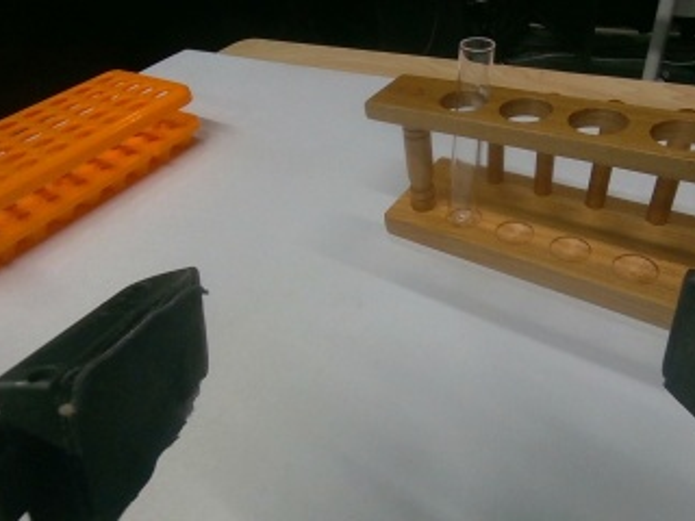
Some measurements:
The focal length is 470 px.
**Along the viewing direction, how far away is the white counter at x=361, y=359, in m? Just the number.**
0.224

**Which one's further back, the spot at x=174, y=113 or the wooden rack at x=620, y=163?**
spot at x=174, y=113

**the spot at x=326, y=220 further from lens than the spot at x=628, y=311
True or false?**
True

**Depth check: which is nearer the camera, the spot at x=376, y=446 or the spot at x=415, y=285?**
spot at x=376, y=446

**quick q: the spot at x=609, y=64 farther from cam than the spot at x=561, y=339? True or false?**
True

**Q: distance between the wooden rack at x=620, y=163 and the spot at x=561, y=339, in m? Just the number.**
0.083

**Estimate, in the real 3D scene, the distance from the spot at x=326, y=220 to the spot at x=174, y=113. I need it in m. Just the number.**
0.202

